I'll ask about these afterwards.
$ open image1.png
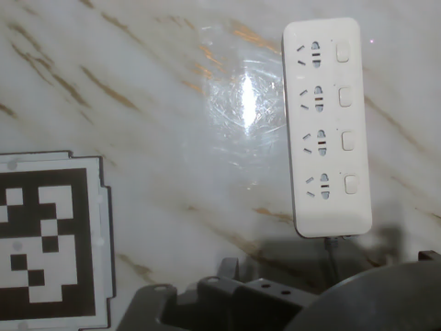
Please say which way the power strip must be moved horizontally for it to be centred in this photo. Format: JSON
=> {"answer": "left"}
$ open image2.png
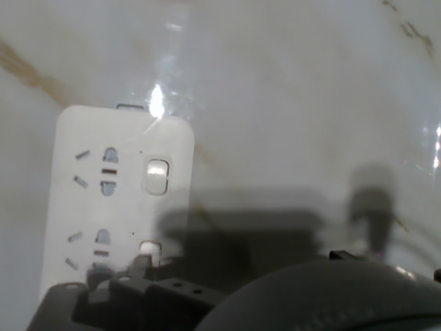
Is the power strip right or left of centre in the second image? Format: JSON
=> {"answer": "left"}
